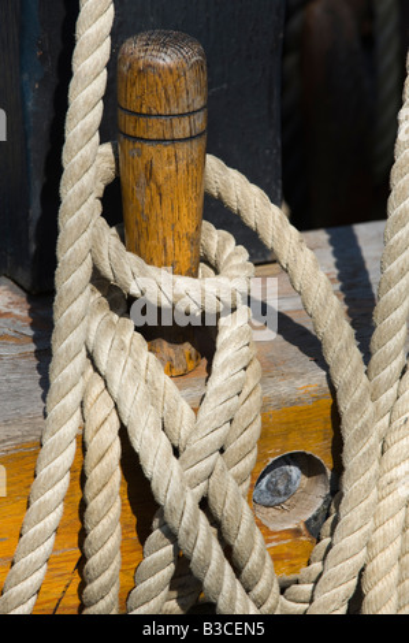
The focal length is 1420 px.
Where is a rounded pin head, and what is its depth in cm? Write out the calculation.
Pixel: (162, 74)
Edge pixels: (118, 69), (205, 78)
Size in pixels = sqrt((205 - 118)^2 + (78 - 69)^2) = 87 px
Actual size: about 4.4 cm
Depth = focal length * actual size / size in pixels = 1420 * 4.4 / 87 = 71.8 cm
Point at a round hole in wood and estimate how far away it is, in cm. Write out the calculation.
Pixel: (293, 491)
Edge pixels: (268, 527), (318, 457)
Size in pixels = sqrt((318 - 268)^2 + (527 - 457)^2) = 86 px
Actual size: about 4.9 cm
Depth = focal length * actual size / size in pixels = 1420 * 4.9 / 86 = 80.9 cm
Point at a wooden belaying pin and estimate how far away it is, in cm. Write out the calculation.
Pixel: (164, 164)
Edge pixels: (159, 30), (173, 372)
Size in pixels = sqrt((173 - 159)^2 + (372 - 30)^2) = 342 px
Actual size: about 17.5 cm
Depth = focal length * actual size / size in pixels = 1420 * 17.5 / 342 = 72.7 cm
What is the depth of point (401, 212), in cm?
77.9
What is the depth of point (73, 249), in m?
0.724
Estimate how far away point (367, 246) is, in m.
0.970
